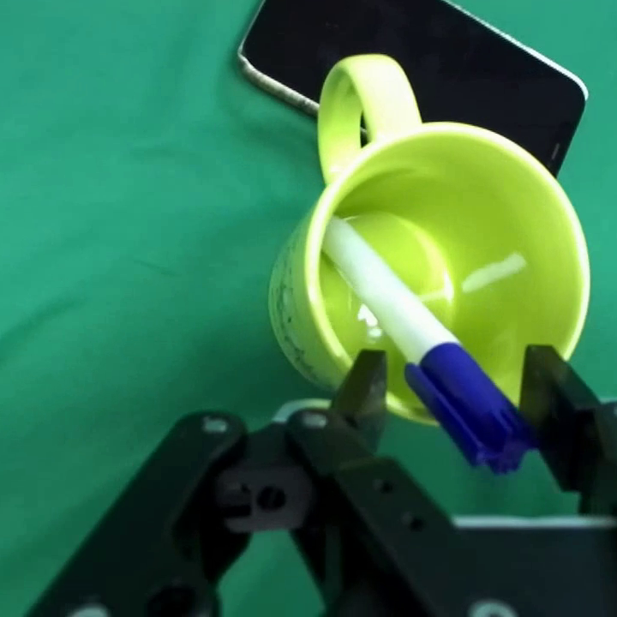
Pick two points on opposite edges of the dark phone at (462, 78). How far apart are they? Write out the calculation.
True span ≈ 15.3 cm
Edges: (249, 27), (583, 107)
Apparent span = √((583 − 249)² + (107 − 27)²) = 343 px
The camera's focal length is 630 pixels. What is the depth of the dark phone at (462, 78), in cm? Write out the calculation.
Depth = focal length × true span ÷ apparent span = 630 × 15.3 ÷ 343 = 28.1 cm
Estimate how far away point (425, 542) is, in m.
0.083
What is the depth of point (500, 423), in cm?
14.4
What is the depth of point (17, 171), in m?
0.239
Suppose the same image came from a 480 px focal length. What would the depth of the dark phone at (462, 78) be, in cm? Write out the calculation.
Depth = focal length × true span ÷ apparent span = 480 × 15.3 ÷ 343 = 21.4 cm
